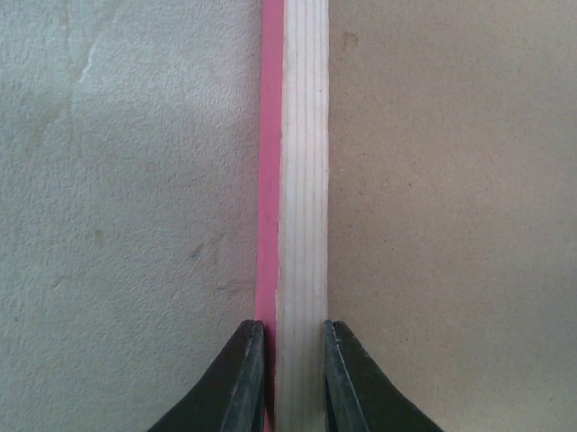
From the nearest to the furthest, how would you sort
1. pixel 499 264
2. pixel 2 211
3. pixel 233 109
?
1. pixel 2 211
2. pixel 233 109
3. pixel 499 264

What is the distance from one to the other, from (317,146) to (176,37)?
5.3cm

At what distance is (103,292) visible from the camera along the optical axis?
89 mm

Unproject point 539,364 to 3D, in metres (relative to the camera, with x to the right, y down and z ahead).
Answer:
(0.096, 0.056, 0.134)

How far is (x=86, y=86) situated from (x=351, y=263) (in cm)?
8.8

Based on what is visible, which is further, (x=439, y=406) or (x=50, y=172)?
(x=439, y=406)

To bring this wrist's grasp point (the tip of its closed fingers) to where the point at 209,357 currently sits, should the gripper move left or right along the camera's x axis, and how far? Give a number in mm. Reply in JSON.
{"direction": "left", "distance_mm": 24}

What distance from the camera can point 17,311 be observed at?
0.268ft

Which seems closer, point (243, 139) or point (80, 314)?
point (80, 314)

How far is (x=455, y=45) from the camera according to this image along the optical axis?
0.430ft

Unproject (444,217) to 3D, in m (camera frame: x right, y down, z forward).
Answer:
(0.053, 0.000, 0.121)

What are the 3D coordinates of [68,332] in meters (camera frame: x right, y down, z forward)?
(-0.054, 0.028, 0.085)

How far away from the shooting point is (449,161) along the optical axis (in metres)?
0.12

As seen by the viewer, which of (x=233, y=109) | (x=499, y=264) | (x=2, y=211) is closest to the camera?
(x=2, y=211)

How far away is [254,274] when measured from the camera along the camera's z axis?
10.4cm

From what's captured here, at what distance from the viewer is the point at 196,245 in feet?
0.33

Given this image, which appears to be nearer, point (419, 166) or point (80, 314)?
point (80, 314)

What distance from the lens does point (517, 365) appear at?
12.9 cm

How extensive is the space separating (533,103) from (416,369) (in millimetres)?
120

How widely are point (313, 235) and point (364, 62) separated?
0.204 ft

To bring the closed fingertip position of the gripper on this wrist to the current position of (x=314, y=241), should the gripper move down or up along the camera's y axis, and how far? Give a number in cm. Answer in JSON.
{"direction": "up", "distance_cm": 2.7}

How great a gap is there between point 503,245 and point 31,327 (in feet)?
0.49

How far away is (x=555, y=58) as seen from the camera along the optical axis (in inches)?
6.11

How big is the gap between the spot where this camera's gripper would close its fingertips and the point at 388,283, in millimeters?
35

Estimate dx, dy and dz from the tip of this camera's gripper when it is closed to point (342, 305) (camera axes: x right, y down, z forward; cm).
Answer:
(1.4, -0.8, 0.8)

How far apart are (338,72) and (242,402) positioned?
95 mm

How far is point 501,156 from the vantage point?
135 mm
